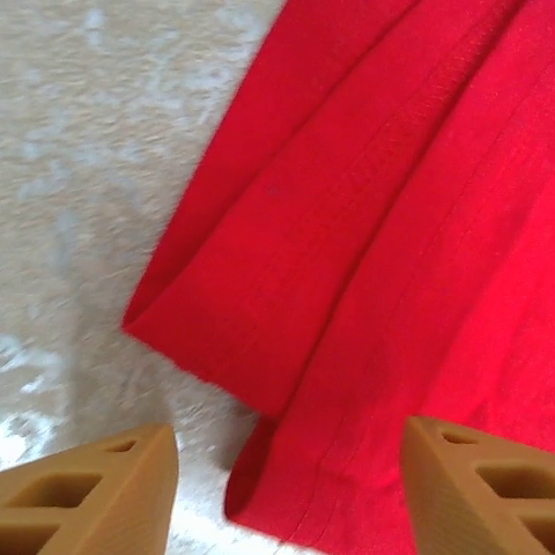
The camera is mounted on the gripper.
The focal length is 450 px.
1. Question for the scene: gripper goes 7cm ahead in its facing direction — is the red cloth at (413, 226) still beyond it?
no
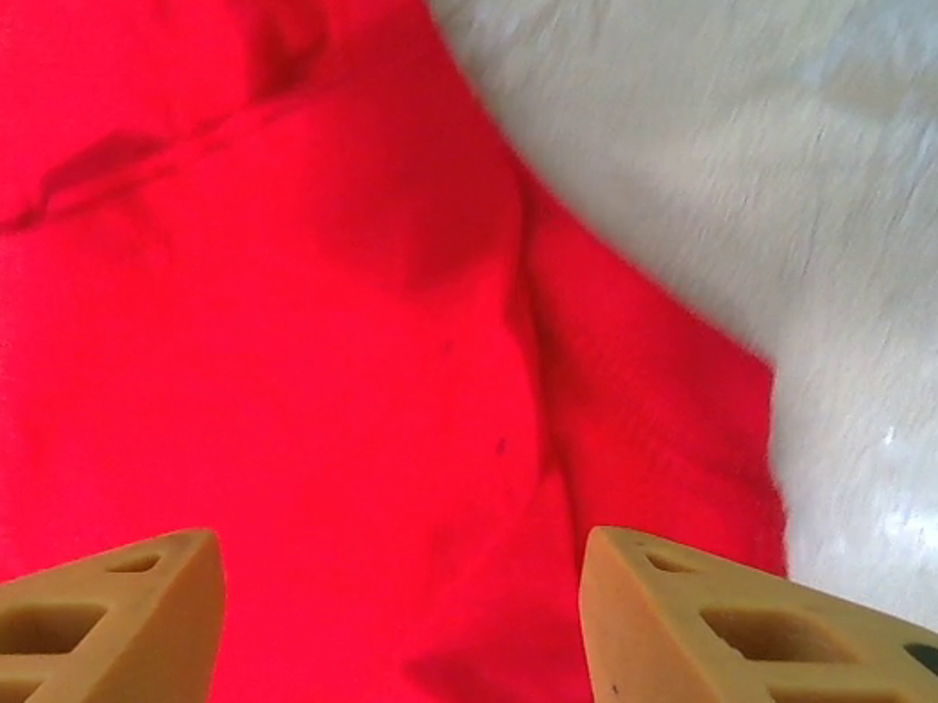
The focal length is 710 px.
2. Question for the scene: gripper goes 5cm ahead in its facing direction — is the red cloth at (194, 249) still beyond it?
yes
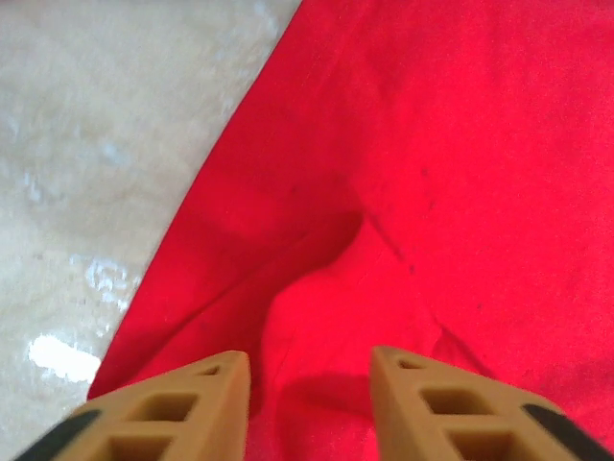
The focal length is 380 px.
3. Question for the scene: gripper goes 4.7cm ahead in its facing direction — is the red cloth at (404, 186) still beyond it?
yes
